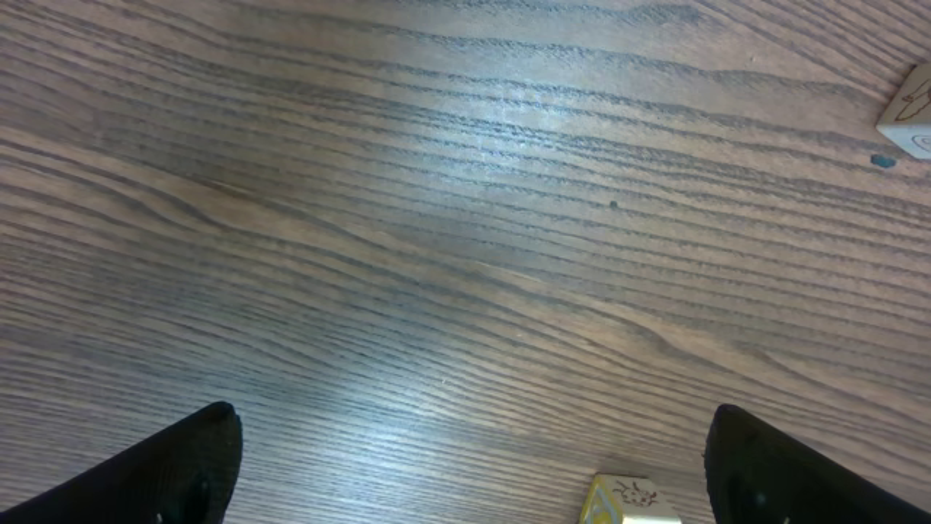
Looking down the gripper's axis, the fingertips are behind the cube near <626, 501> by 76 mm.
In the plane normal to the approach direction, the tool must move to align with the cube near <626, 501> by 74 mm to the right and 123 mm down.
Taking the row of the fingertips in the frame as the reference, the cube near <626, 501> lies below it.
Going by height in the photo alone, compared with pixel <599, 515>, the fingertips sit higher.
